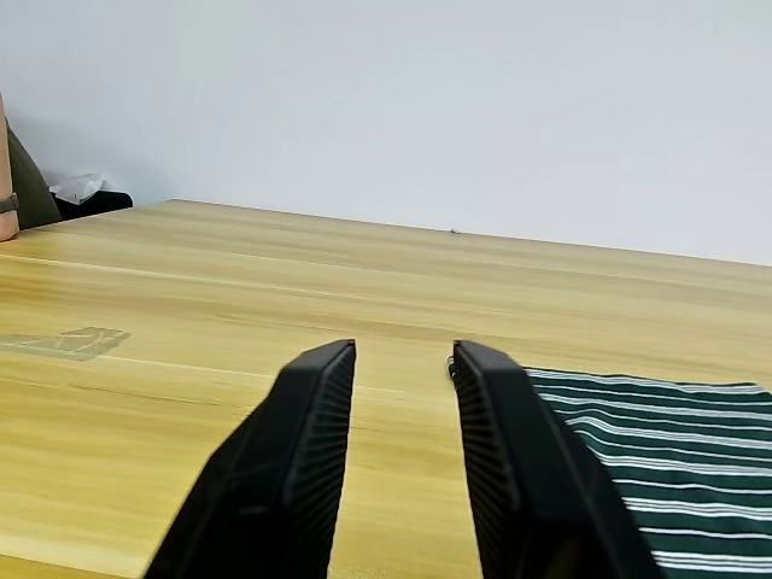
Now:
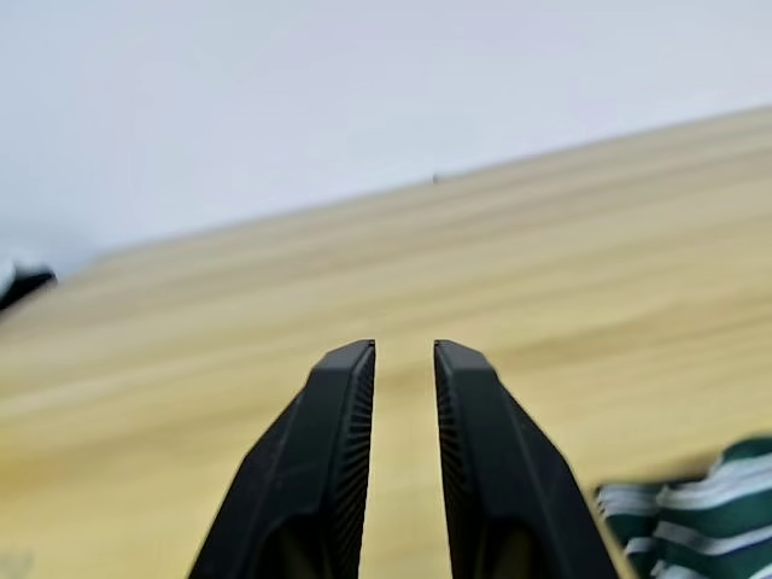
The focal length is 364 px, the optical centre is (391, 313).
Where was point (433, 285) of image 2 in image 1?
[415, 292]
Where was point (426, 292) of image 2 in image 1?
[408, 294]
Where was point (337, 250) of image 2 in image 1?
[357, 252]
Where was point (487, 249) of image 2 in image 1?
[463, 284]
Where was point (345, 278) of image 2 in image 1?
[356, 270]
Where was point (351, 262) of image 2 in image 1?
[364, 262]
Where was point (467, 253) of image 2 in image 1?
[447, 282]
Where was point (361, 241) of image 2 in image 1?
[376, 252]
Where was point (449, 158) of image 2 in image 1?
[464, 218]
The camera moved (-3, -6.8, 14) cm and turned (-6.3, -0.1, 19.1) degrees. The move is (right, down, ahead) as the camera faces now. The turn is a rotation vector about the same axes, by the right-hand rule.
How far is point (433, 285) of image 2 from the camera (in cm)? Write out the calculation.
In image 1: (415, 292)
Lens distortion: small
Without the rotation = (415, 292) rotated by (6.3, 0.1, -19.1) degrees = (401, 245)
Shift in y = 245 - 285 = -40 px
Pixels from centre = 245 - 313 = -68 px
Depth = (focal length * move down - pixels from centre * move ahead) / shift = (364 * (-6.8) - (-68) * 14) / (-40) = (-2475.2 - (-952)) / (-40) = -1523.2 / (-40) = 38.1 cm
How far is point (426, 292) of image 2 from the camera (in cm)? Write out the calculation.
In image 1: (408, 294)
Lens distortion: small
Without the rotation = (408, 294) rotated by (6.3, 0.1, -19.1) degrees = (395, 250)
Shift in y = 250 - 292 = -42 px
Pixels from centre = 250 - 313 = -63 px
Depth = (focal length * move down - pixels from centre * move ahead) / shift = (364 * (-6.8) - (-63) * 14) / (-42) = (-2475.2 - (-882)) / (-42) = -1593.2 / (-42) = 37.9 cm
